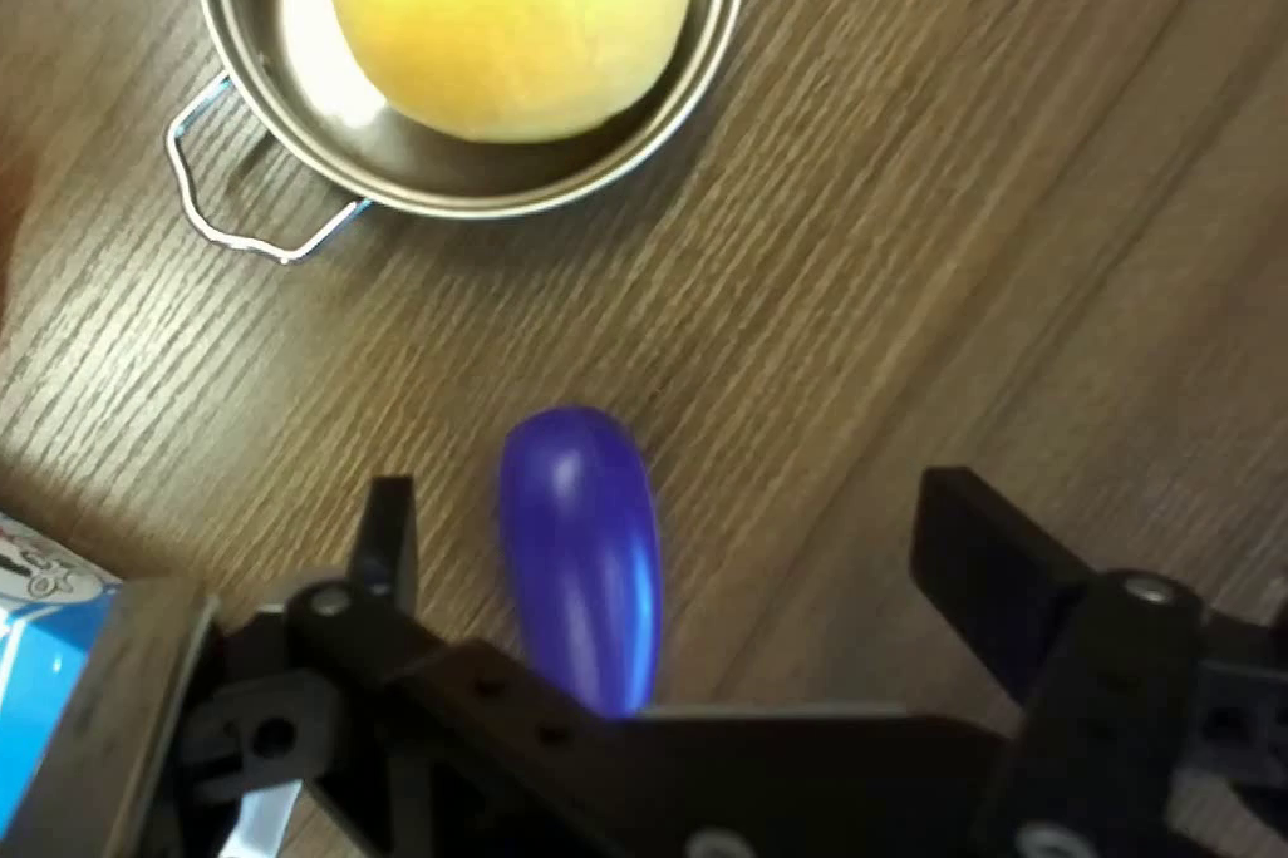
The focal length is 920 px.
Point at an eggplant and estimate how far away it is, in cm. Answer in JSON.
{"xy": [580, 557], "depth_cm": 19.0}
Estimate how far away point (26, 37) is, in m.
0.20
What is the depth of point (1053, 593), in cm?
12.4
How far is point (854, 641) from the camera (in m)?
0.21
